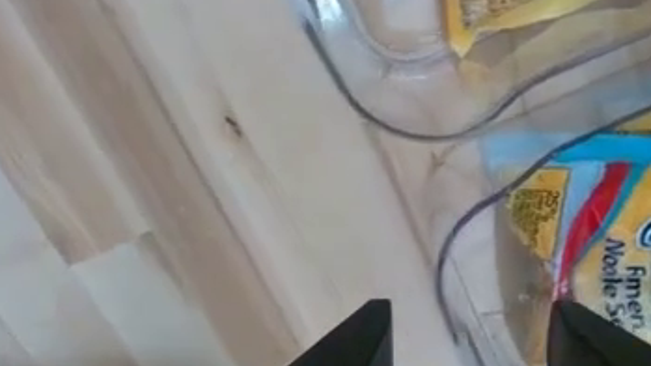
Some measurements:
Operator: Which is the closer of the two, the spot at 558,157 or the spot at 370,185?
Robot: the spot at 558,157
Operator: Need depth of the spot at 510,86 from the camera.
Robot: about 281 mm
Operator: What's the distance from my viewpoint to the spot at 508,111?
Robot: about 284 mm
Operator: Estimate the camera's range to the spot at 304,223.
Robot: about 301 mm
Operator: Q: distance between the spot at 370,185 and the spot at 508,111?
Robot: about 76 mm
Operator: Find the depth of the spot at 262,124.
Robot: about 287 mm
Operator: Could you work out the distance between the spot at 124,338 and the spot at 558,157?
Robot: about 232 mm
